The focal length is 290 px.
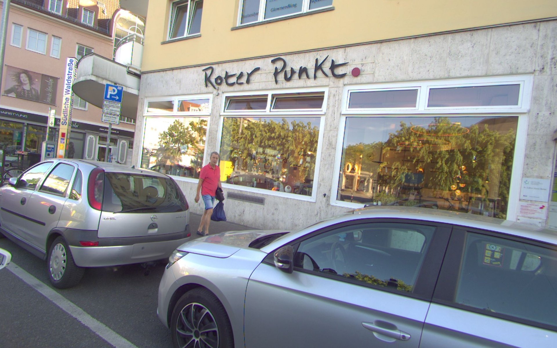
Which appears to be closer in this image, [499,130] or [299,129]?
[499,130]

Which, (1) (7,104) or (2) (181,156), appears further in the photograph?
(1) (7,104)

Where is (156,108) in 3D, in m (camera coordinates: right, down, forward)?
(-4.49, -2.55, 10.41)

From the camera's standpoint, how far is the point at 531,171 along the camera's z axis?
471 cm

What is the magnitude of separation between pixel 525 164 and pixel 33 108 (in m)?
28.8

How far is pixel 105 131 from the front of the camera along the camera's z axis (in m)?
24.6

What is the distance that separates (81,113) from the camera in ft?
77.2

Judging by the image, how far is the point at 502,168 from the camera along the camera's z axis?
7.30m

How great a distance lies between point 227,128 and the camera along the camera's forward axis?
8.43m

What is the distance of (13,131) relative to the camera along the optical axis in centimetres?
2125

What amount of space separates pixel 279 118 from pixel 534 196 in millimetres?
5331

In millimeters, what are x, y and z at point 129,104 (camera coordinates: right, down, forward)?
(-6296, -3124, 12028)

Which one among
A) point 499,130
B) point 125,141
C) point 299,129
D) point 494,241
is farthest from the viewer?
point 125,141

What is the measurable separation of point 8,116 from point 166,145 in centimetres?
1844

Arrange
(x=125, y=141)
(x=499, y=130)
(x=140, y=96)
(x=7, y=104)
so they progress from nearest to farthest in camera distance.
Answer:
(x=499, y=130) < (x=140, y=96) < (x=7, y=104) < (x=125, y=141)

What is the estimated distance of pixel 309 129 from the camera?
456 inches

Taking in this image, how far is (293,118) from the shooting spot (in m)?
7.24

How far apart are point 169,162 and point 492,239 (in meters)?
9.44

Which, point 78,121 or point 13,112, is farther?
point 78,121

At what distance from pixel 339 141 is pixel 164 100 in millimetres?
6299

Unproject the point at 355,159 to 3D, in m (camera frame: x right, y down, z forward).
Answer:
(5.05, -1.43, 18.99)

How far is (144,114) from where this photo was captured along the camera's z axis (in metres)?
10.1

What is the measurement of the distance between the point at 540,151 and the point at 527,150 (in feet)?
0.51
